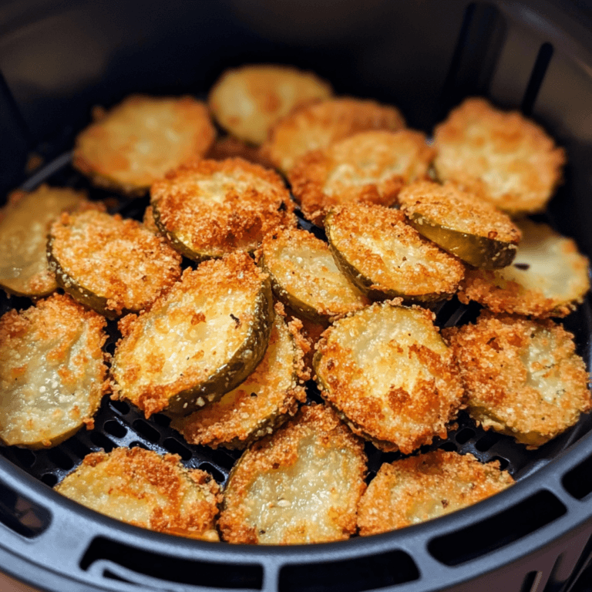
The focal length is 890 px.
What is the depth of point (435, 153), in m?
0.304
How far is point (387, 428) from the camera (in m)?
0.231
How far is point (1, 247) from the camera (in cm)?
28.0
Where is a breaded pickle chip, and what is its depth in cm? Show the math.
Position in the image: (196, 338)
Opposite edges: (126, 398), (265, 275)
Size in the image = √((265 − 126)² + (398 − 275)²) = 186 px
Physical size ≈ 5.0 cm
Depth = focal length × physical size ÷ size in the image = 890 × 5.0 ÷ 186 = 23.9 cm
